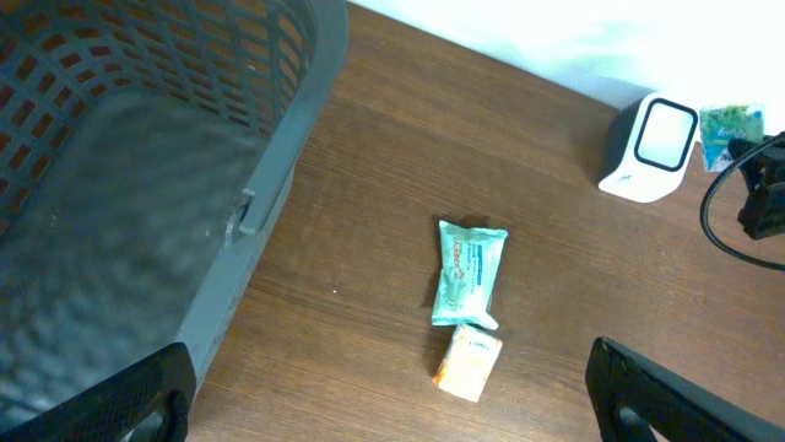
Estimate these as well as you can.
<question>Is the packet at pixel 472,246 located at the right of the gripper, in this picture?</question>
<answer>yes</answer>
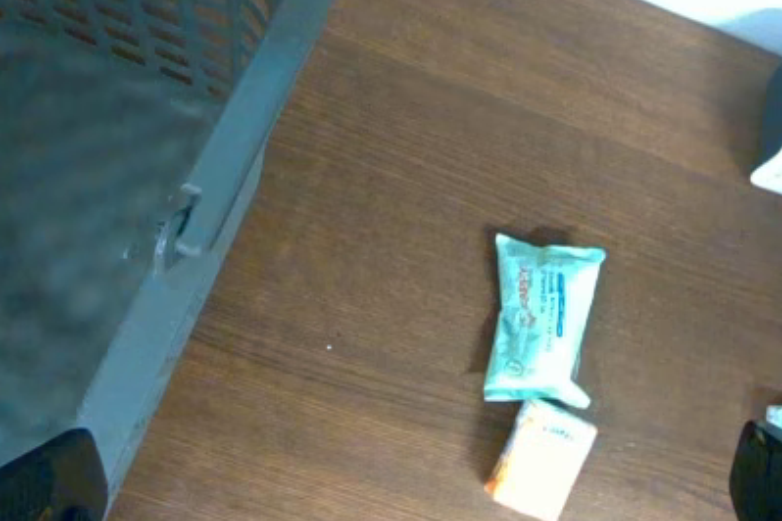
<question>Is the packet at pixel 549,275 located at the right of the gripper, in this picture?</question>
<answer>yes</answer>
